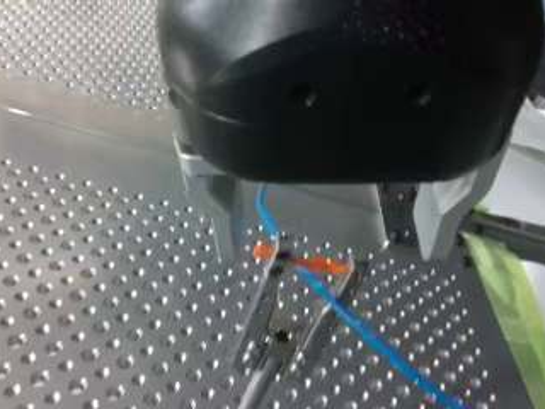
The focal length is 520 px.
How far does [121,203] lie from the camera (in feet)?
1.333

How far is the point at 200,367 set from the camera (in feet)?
1.028

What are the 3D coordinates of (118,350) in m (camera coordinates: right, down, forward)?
(-0.091, 0.086, 0.308)

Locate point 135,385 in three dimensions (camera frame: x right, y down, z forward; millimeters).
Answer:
(-77, 102, 293)

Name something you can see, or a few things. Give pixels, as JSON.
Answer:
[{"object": "blue cable", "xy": [370, 339]}]

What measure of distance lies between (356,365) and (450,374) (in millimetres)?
75

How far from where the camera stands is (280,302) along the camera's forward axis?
0.373m

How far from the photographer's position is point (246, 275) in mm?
385

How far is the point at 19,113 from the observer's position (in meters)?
0.459

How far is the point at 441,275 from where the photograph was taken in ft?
1.488

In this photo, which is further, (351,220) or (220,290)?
(351,220)

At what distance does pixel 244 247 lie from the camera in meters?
0.409

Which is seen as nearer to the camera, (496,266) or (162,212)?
(162,212)

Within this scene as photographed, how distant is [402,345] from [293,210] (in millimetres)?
153

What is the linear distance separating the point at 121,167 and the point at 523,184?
1.627 ft

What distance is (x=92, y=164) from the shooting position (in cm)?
43.3

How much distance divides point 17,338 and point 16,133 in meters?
0.204

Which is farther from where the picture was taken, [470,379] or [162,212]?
[162,212]
